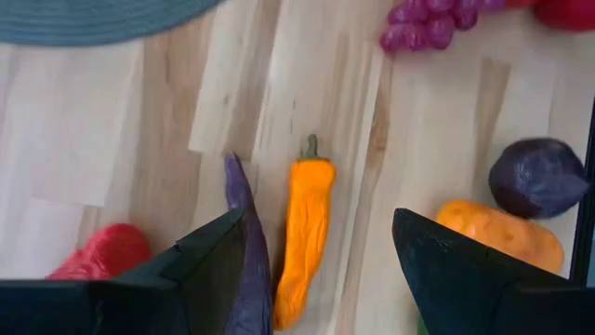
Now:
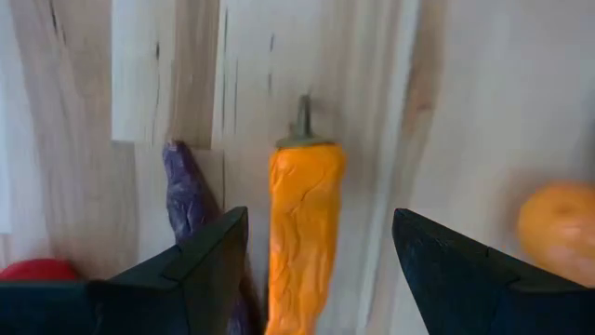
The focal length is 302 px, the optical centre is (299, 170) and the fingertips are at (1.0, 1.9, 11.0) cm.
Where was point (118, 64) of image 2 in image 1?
[201, 105]
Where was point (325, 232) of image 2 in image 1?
[325, 211]
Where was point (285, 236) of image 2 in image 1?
[300, 213]
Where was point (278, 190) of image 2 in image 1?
[296, 184]
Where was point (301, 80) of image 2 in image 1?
[310, 125]
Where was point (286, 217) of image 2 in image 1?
[301, 201]
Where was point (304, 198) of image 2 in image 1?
[312, 190]
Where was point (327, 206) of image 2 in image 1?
[325, 197]
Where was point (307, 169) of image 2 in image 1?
[315, 174]
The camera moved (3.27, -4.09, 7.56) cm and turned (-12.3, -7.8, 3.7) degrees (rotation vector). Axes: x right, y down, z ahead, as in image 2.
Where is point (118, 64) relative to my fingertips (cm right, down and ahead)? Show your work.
In image 1: (201, 105)
Lens distortion: small
With the camera's turn undone = (201, 105) rotated by (12.3, 7.8, -3.7) degrees = (234, 42)
Shift in x = 234 − 118 = 116 px
Pixels from centre = 234 − 299 = -65 px
Depth = (focal length × move right − pixels from centre × move ahead) ÷ shift = (302 × 3.27 − (-65) × 7.56) ÷ 116 = (987.54 − (-491.4)) ÷ 116 = 1478.94 ÷ 116 = 12.7 cm
Right of the camera = (x − centre x) × depth ÷ focal length = (118 − 299) × 12.7 ÷ 302 = -7.6 cm
Down from the camera = (y − centre y) × depth ÷ focal length = (64 − 170) × 12.7 ÷ 302 = -4.5 cm
Offset = (right, down, depth) − fingertips = (-7.6, -4.5, 12.7) − (1.0, 1.9, 11.0) = (-8.6, -6.4, 1.7) cm
Between the fingers? no
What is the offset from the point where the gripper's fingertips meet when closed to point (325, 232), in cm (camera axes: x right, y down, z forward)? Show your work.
In image 1: (325, 211)
Lens distortion: small
With the camera's turn undone = (325, 211) rotated by (12.3, 7.8, -3.7) degrees = (368, 143)
Shift in y = 143 − 232 = -89 px
Pixels from centre = 143 − 170 = -27 px
Depth = (focal length × move down − pixels from centre × move ahead) ÷ shift = (302 × (-4.09) − (-27) × 7.56) ÷ (-89) = (-1235.18 − (-204.12)) ÷ (-89) = -1031.06 ÷ (-89) = 11.6 cm
Right of the camera = (x − centre x) × depth ÷ focal length = (325 − 299) × 11.6 ÷ 302 = 1.0 cm
Down from the camera = (y − centre y) × depth ÷ focal length = (232 − 170) × 11.6 ÷ 302 = 2.4 cm
Offset = (right, down, depth) − fingertips = (1.0, 2.4, 11.6) − (1.0, 1.9, 11.0) = (0.0, 0.5, 0.6) cm
Between the fingers? maybe
